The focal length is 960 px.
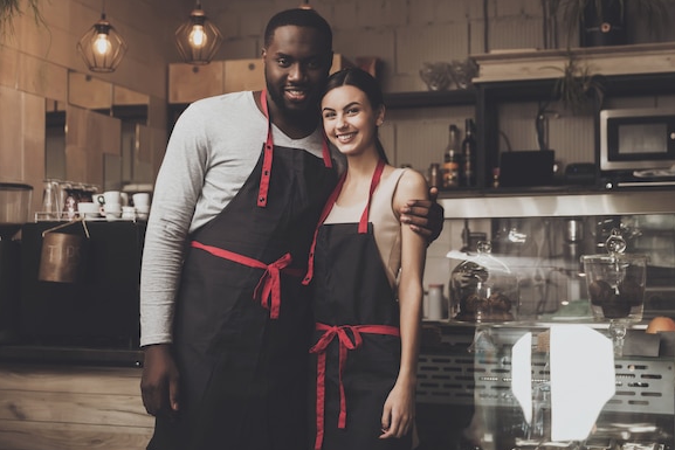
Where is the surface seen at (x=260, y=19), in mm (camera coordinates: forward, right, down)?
(5888, -476, -1268)

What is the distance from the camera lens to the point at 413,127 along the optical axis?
217 inches

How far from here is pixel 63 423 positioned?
3193mm

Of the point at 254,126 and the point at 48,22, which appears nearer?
the point at 254,126

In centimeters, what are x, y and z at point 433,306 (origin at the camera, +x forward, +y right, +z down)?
(485, 49, 42)

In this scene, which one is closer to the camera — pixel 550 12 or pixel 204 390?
pixel 204 390

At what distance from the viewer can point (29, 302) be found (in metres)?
3.53

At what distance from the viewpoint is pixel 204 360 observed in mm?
2289

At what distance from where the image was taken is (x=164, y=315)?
2262 mm

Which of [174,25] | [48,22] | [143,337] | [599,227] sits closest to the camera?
[143,337]

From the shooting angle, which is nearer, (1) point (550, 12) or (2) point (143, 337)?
(2) point (143, 337)

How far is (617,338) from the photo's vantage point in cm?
255

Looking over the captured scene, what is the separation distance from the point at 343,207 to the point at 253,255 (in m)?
0.25

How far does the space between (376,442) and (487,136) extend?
306 cm

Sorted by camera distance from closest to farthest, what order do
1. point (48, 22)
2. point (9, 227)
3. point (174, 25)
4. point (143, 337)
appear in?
point (143, 337) < point (9, 227) < point (48, 22) < point (174, 25)

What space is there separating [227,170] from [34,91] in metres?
2.45

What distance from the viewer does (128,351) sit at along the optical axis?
308cm

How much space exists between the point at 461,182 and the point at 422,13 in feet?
3.64

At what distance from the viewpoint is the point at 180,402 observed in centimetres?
228

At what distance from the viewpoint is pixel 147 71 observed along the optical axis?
5452mm

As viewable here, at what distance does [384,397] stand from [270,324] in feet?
1.06

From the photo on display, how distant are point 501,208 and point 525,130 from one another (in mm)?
1725

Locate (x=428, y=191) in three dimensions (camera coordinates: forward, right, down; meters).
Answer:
(2.28, 0.22, -0.08)
